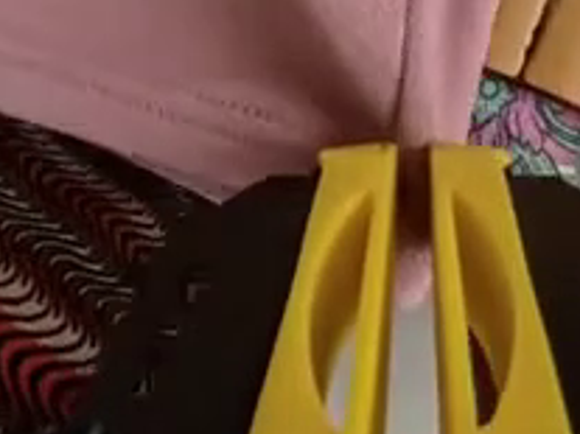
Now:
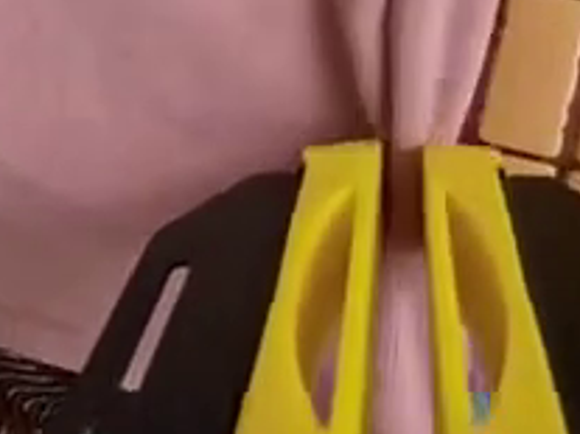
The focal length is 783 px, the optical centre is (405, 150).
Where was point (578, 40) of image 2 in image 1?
out of view
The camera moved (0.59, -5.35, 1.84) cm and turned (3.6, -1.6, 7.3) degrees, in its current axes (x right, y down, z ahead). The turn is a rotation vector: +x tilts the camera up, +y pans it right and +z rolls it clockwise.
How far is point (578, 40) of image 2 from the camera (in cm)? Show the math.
Same point in image 1: out of view, so can't triangulate
Depth by eye: about 19.3 cm
